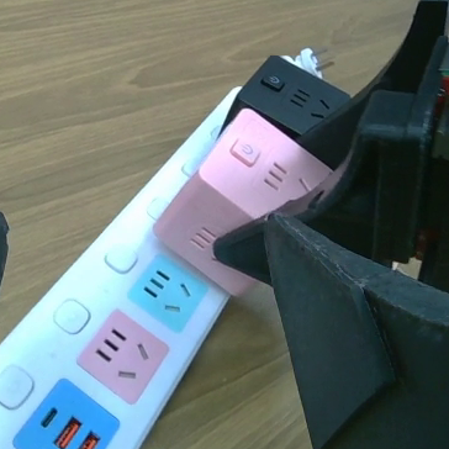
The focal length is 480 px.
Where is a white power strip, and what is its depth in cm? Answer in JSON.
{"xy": [79, 383], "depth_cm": 21.7}
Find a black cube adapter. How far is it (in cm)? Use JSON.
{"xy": [288, 95], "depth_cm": 28.5}
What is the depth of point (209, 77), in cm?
42.7
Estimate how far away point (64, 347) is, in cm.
22.5
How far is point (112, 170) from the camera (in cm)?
33.8
